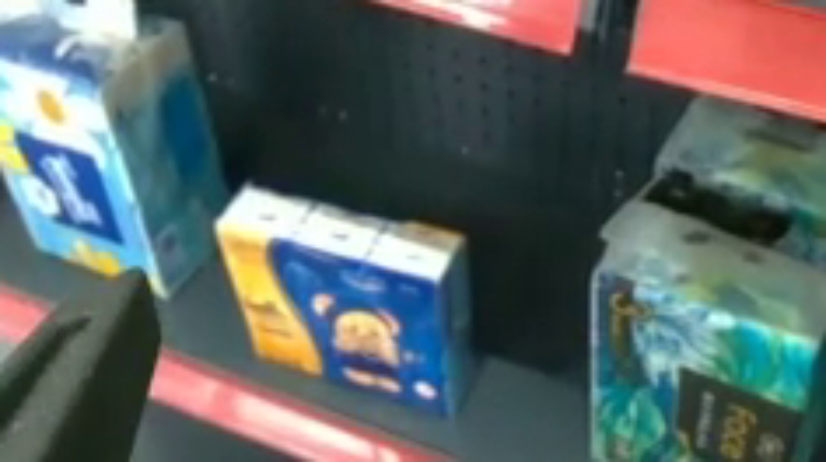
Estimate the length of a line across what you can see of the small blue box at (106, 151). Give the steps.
Actual size: about 15.2 cm
Edge pixels: (8, 179), (207, 124)
Size in the image = sqrt((207 - 8)^2 + (179 - 124)^2) = 206 px
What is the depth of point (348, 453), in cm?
79.1
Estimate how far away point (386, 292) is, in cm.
70.8
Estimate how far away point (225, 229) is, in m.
0.719
